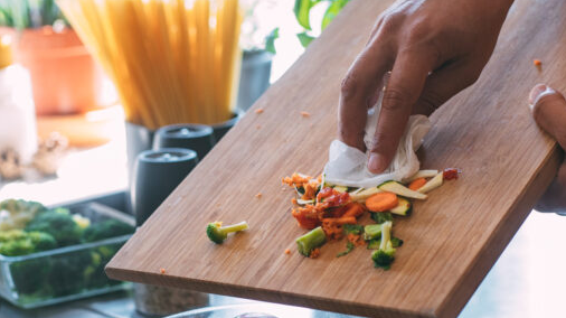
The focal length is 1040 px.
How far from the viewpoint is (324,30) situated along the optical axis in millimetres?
1255

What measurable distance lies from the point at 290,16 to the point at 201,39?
0.86 meters

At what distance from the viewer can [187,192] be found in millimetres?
1064

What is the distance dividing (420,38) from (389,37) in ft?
0.11

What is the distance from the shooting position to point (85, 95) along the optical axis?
1.99 metres

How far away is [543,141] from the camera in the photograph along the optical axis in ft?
3.12

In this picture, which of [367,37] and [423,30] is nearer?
[423,30]

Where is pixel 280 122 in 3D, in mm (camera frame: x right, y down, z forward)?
(-3, -39, 1128)

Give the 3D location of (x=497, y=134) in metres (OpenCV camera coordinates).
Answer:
(0.20, -0.02, 0.98)

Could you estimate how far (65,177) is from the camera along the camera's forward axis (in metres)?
1.81

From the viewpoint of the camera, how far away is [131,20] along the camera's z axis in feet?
4.79

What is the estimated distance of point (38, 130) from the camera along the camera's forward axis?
1.94 meters

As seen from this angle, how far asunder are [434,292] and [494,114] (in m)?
0.27

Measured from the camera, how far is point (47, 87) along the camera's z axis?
6.46ft

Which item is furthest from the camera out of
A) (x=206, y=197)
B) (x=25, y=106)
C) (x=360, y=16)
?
(x=25, y=106)

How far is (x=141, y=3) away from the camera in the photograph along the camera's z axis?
4.78ft

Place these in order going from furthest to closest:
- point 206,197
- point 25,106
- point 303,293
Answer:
point 25,106 > point 206,197 > point 303,293

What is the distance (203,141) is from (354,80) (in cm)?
41

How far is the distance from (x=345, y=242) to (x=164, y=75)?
0.64 metres

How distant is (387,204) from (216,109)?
63 centimetres

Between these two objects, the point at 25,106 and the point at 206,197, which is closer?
the point at 206,197

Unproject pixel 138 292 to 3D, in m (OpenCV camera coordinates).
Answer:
(-0.18, 0.17, 1.29)

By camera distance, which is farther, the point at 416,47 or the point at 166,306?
the point at 166,306
